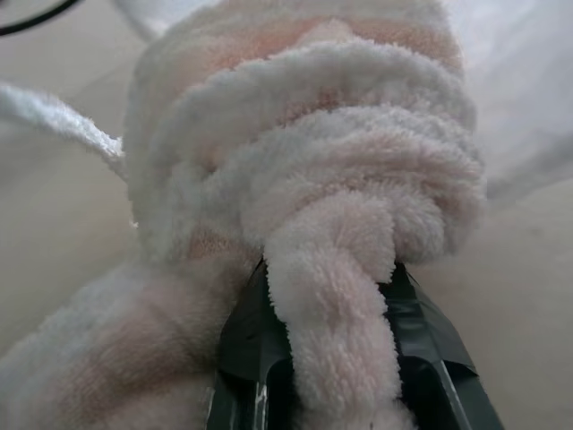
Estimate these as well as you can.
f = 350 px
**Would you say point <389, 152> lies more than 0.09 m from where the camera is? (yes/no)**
No.

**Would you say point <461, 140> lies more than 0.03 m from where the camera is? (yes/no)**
Yes.

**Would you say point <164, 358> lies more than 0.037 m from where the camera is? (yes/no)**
Yes.

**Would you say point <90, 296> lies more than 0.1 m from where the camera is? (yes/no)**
No.

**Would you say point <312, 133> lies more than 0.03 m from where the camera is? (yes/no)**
Yes.

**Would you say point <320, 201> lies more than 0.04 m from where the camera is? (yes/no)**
Yes.

